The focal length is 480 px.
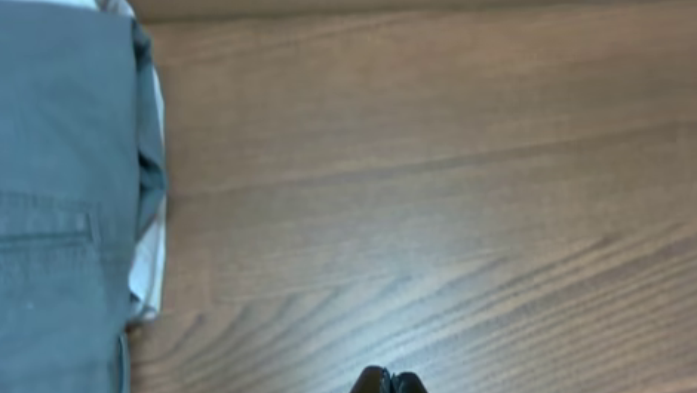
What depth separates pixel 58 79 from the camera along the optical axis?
27.1 centimetres

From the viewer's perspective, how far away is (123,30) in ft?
0.947

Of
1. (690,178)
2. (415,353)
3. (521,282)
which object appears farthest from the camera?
(690,178)

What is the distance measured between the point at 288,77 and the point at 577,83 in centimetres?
27.3

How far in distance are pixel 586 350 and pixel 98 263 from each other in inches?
12.92

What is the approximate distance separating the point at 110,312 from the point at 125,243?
0.039 m

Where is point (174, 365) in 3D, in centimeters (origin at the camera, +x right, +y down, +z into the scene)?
(-11.1, 10.9, 31.5)

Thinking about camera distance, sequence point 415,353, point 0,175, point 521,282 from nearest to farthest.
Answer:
1. point 0,175
2. point 415,353
3. point 521,282

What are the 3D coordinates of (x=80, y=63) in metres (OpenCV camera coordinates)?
(-0.143, -0.071, 0.276)

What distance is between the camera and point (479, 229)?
1.235ft

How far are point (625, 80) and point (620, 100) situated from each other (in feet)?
0.087

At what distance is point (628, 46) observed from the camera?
0.480 metres

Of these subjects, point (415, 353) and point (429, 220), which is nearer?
point (415, 353)

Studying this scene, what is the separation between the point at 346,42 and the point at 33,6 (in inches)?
9.20

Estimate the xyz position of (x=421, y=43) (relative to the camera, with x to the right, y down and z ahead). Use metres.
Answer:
(0.069, -0.142, 0.452)

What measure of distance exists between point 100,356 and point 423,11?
1.292ft

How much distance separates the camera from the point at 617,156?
42.0 centimetres

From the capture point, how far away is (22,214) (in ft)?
0.817

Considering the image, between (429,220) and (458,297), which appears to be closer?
(458,297)

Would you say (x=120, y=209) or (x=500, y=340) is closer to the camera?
(x=120, y=209)

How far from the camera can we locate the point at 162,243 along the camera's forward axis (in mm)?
342

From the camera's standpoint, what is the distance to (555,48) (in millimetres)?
468

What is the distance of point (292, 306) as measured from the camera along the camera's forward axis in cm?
33.7
